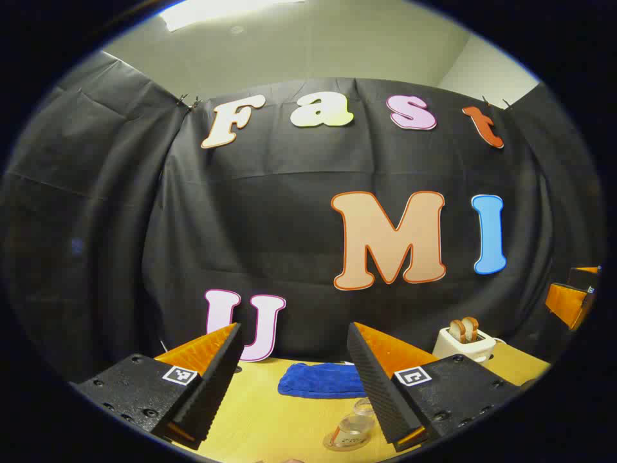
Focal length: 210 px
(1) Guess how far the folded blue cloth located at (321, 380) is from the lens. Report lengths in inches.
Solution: I'd estimate 16.6 in.
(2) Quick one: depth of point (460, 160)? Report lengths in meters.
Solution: About 0.579 m from the camera.
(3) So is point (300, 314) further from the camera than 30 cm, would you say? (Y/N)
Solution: Y.
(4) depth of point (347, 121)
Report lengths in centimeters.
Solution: It's roughly 66.5 cm from the lens.
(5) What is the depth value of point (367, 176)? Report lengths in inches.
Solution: Approximately 23.7 in.
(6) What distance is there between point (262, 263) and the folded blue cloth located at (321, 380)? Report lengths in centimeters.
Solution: Approximately 43.1 cm.
